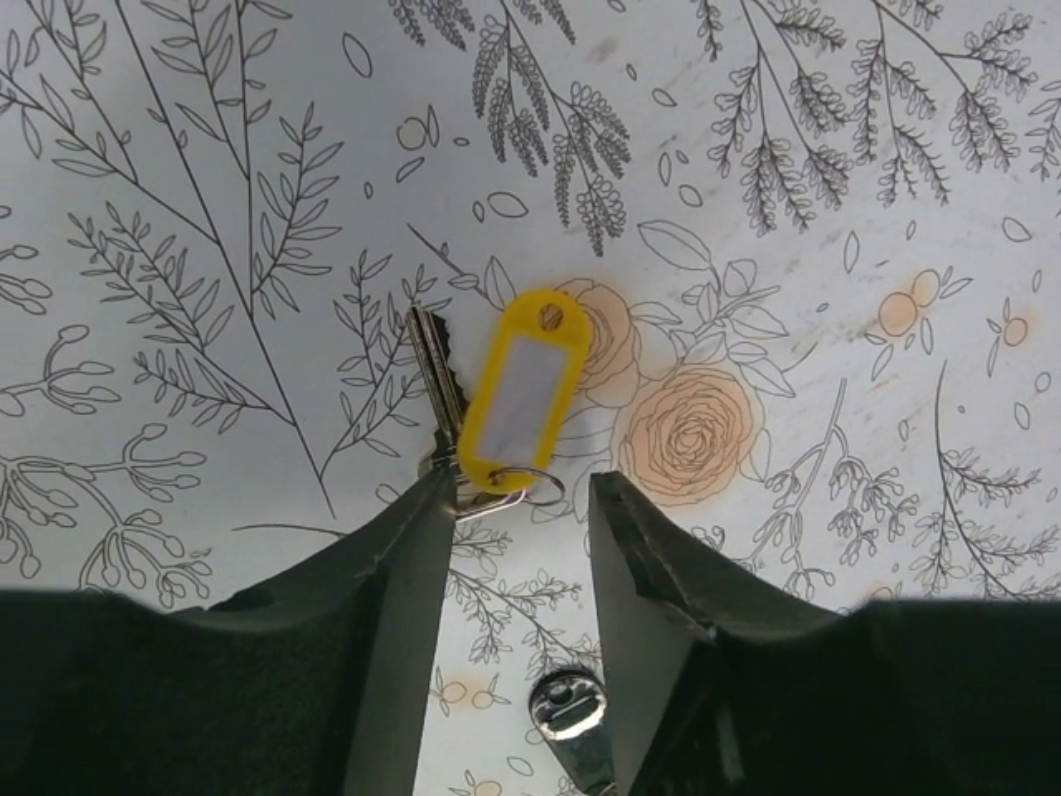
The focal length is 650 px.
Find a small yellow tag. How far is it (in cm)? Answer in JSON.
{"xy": [539, 347], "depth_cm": 14.6}
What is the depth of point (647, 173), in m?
0.140
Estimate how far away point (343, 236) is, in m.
0.129
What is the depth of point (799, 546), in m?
0.187
